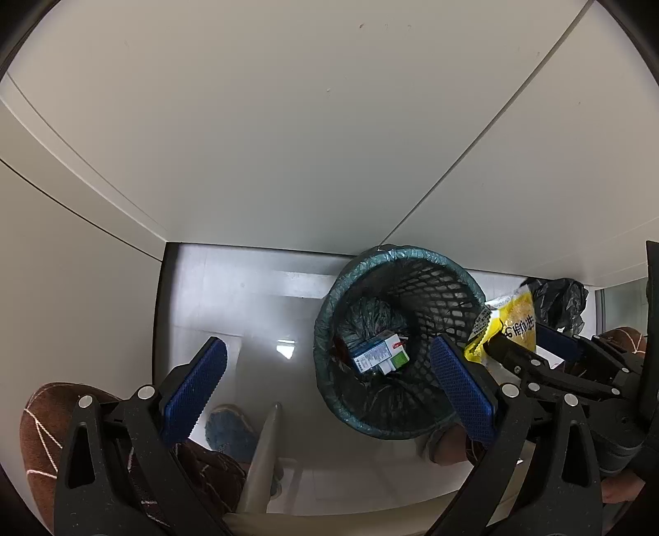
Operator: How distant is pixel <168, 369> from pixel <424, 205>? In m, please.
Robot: ~0.637 metres
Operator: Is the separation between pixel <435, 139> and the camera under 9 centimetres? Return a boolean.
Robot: false
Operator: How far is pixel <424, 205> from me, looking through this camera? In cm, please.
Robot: I'd say 26.7 centimetres.
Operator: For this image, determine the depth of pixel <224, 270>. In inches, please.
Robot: It's roughly 22.2 inches from the lens.
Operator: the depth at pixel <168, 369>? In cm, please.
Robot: Looks like 49.9 centimetres.
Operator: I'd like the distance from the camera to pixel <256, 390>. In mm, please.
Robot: Pixel <256, 390> sits about 517 millimetres away.
